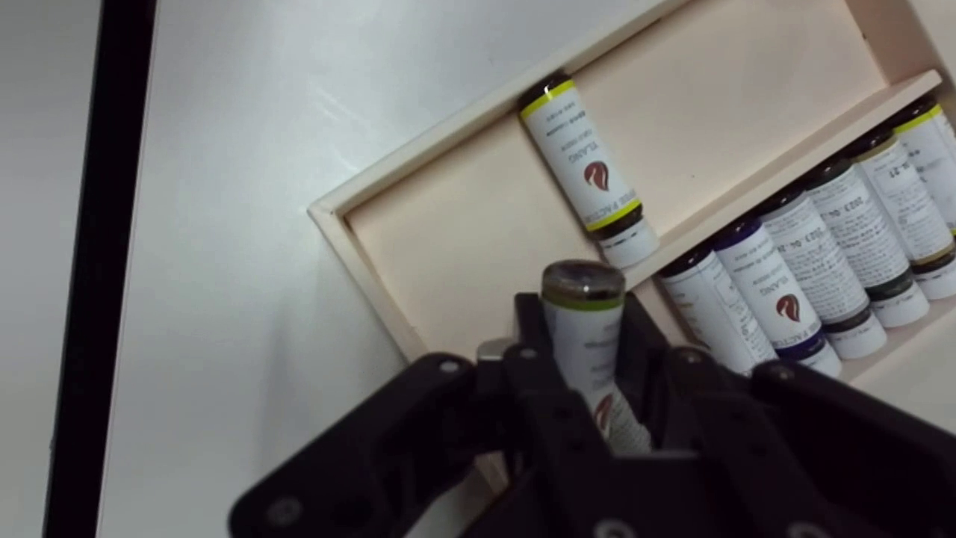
I need the length of the bottle at [602, 196]. A rough figure will do.

about 81 millimeters

Does the bottle at [602, 196] measure less than 10 millimeters from side to side? Return a boolean.

false

Determine the distance from the pale wooden tray at [735, 92] to the bottle at [602, 196]. A rough figure will do.

about 90 millimeters

Tell me the distance from the viewpoint to the bottle at [602, 196]. A rough figure will do.

about 216 millimeters

